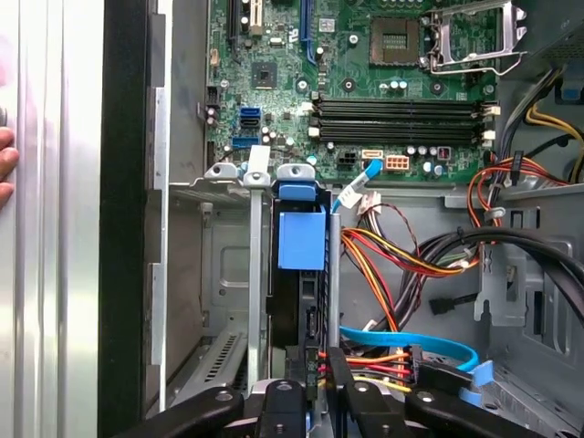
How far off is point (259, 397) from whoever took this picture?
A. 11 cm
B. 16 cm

A

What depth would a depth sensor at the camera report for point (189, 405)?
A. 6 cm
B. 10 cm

B

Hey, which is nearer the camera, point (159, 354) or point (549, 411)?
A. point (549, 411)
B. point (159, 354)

B

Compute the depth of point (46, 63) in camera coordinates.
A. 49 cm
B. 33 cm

B

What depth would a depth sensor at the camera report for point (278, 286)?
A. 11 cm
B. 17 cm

B

